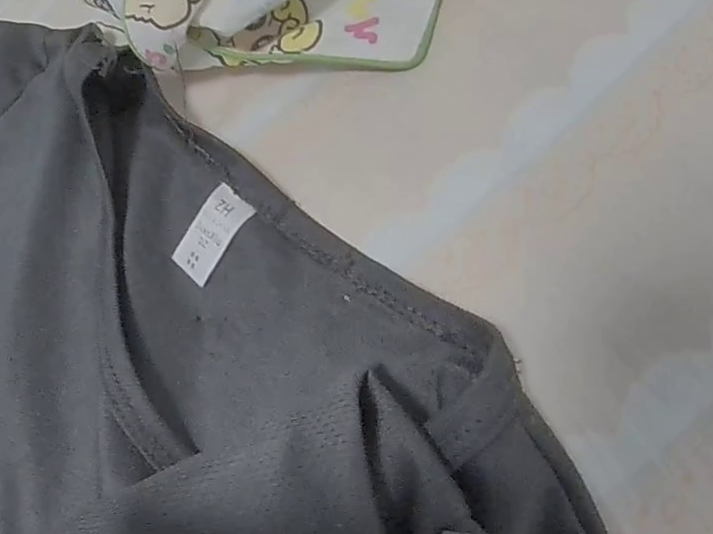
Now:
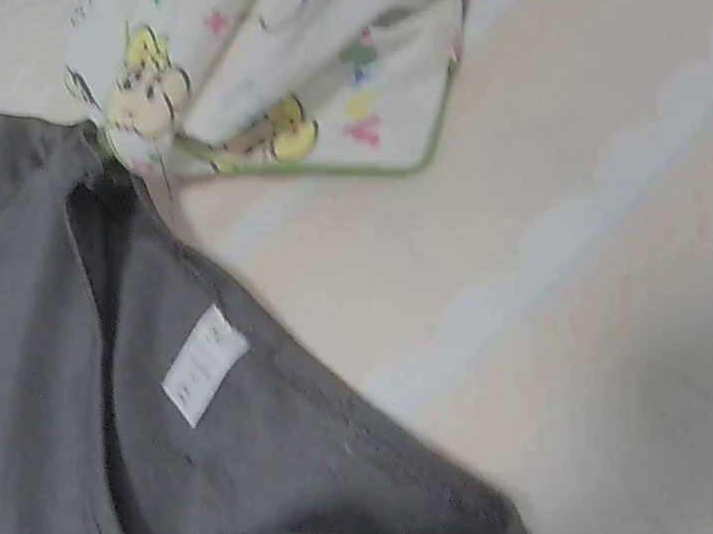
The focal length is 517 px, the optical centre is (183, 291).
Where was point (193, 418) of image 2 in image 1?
[201, 280]
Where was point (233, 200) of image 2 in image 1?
[238, 92]
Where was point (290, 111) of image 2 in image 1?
[296, 12]
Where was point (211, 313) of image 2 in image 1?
[220, 187]
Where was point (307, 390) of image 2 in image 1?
[310, 249]
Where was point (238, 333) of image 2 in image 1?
[246, 203]
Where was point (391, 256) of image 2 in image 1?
[386, 137]
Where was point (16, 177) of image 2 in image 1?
[17, 81]
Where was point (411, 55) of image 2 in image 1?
out of view
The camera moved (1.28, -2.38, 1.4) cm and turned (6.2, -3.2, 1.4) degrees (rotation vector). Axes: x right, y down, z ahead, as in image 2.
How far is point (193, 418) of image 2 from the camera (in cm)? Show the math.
Same point in image 1: (201, 280)
Lens distortion: small
Without the rotation = (201, 280) rotated by (-6.2, 3.2, -1.4) degrees = (231, 335)
Disparity in y = 335 - 418 = -83 px
Pixels from centre = 335 - 291 = 44 px
Depth = (focal length * move down - pixels from centre * move ahead) / disparity = (517 * (-2.38) - 44 * 1.4) / (-83) = (-1230.46 - 61.6) / (-83) = -1292.06 / (-83) = 15.6 cm
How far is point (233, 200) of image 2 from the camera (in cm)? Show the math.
Same point in image 1: (238, 92)
Lens distortion: too large to triangulate
Depth by eye: about 18.7 cm
